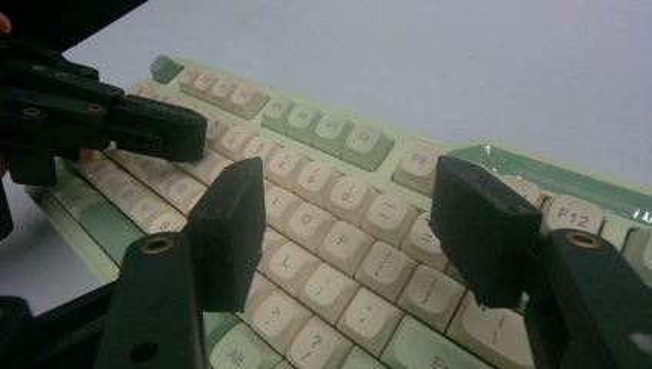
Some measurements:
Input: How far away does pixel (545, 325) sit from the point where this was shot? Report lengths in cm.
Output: Around 7cm.
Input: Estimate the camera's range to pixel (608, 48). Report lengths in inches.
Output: Around 8in.
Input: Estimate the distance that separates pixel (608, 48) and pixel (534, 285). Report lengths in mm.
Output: Around 222mm.
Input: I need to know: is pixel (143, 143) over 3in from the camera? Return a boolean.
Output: True
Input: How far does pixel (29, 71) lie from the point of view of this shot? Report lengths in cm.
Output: Around 16cm.
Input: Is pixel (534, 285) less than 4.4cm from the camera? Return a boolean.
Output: False
